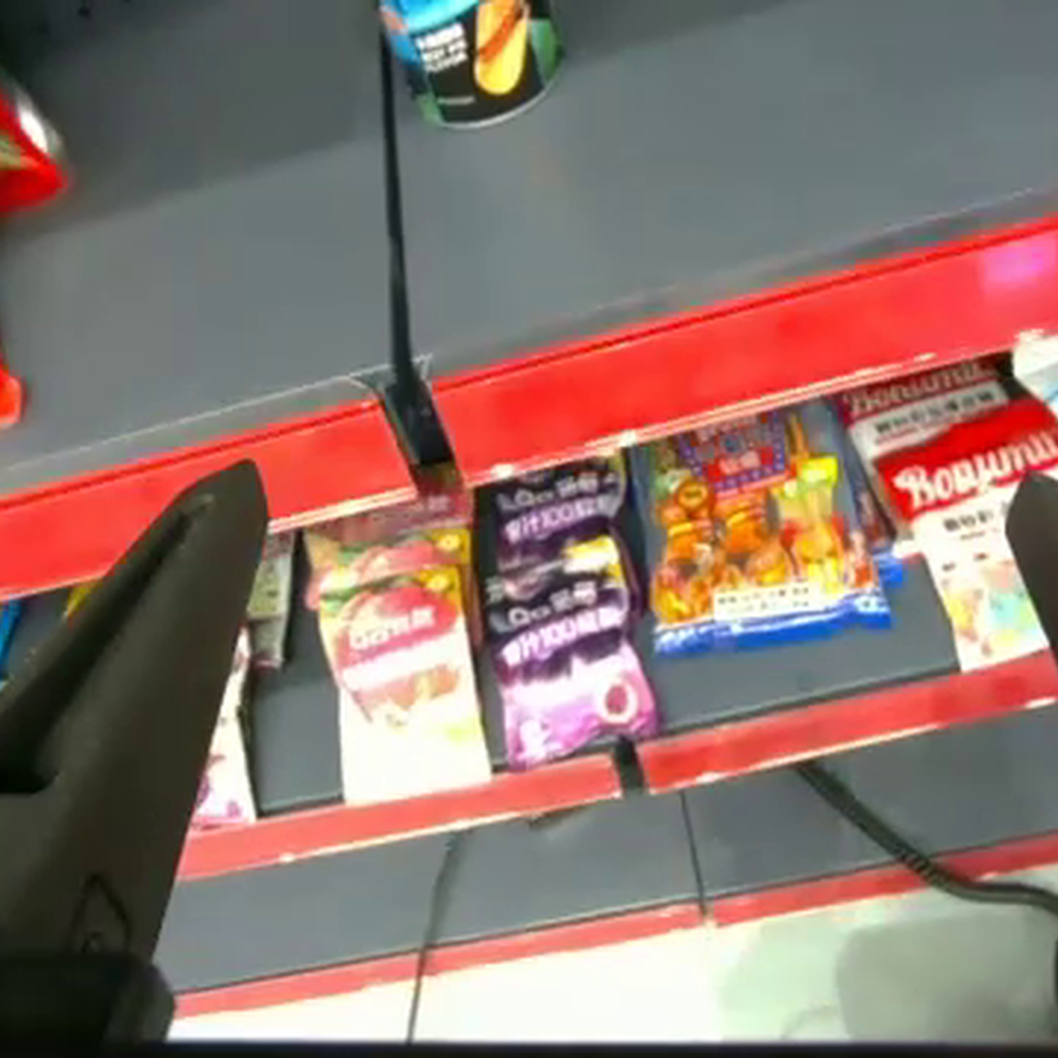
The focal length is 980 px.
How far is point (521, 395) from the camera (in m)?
0.333
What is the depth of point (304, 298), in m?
0.371
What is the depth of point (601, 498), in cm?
75.8
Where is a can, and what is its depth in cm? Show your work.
Location: (477, 45)
Edges: (401, 63), (559, 63)
Span in the image = 559 - 401 = 158 px
Real span ≈ 6.3 cm
Depth = focal length · real span / span in the image = 980 · 6.3 / 158 = 39.1 cm
